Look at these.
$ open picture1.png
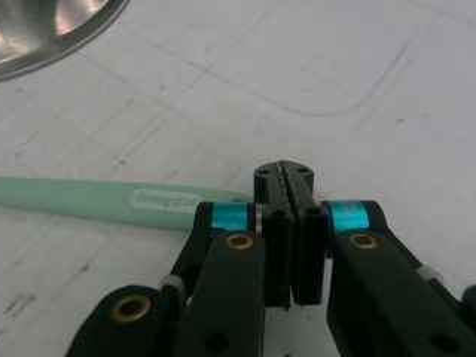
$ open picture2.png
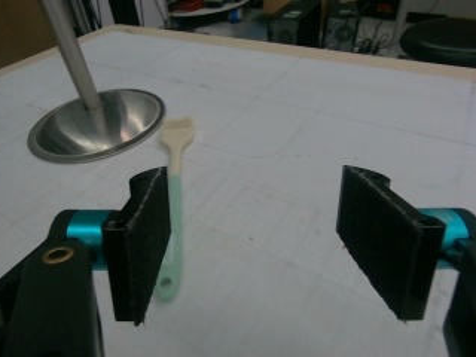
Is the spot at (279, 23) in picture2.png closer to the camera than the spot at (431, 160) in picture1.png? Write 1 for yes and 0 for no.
0
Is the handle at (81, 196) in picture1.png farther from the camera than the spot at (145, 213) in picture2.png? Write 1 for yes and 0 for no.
1
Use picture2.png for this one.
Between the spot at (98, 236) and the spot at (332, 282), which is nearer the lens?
spot at (98, 236)
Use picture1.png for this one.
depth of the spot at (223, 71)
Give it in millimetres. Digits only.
146
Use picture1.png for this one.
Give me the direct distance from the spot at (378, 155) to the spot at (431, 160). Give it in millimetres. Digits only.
20
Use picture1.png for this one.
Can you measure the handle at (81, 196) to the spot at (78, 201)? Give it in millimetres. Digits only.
2
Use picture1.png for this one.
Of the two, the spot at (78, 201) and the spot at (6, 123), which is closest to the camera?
spot at (78, 201)
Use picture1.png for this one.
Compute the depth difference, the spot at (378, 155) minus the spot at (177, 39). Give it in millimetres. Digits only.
-36
